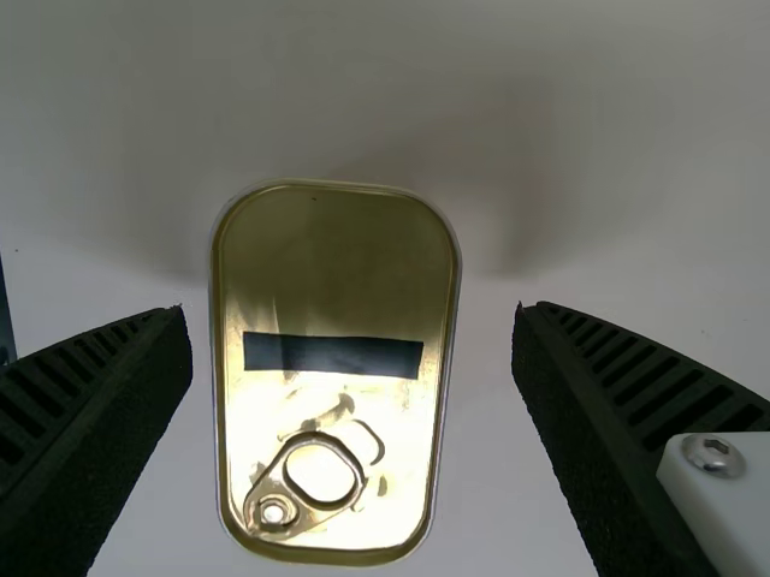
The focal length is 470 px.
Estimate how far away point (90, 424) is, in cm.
7.4
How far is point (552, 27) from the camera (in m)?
0.138
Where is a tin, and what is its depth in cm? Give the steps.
Location: (338, 271)
Edges: (212, 365), (448, 381)
Size in pixels = sqrt((448 - 212)**2 + (381 - 365)**2) = 237 px
Physical size ~ 5.8 cm
Distance from the camera = focal length * physical size / size in pixels = 470 * 5.8 / 237 = 11.5 cm
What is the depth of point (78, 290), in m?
0.155
